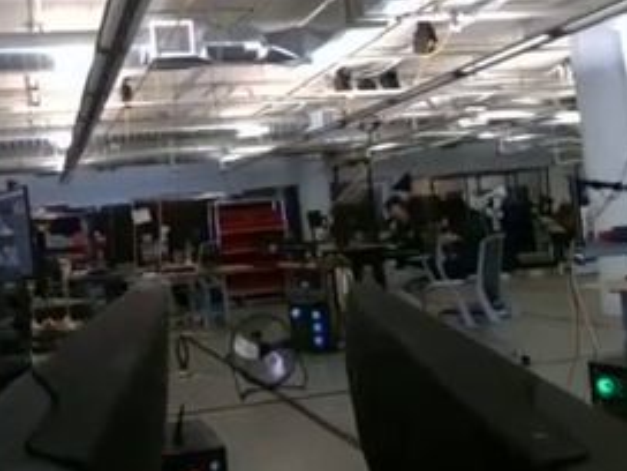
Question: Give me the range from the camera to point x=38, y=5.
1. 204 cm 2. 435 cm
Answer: 2

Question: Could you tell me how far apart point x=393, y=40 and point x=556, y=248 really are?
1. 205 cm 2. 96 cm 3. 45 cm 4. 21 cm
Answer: 1

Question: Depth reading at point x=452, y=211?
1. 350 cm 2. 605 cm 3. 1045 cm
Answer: 2

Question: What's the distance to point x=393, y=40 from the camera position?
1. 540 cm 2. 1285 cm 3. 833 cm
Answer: 1

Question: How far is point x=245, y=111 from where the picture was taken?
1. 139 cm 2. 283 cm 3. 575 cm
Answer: 3

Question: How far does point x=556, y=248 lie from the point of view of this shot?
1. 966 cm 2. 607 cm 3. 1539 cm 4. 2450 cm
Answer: 2

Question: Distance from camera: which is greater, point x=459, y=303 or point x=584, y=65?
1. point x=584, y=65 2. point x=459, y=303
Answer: 2

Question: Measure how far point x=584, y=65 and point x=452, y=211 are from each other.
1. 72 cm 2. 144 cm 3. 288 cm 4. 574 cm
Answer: 2

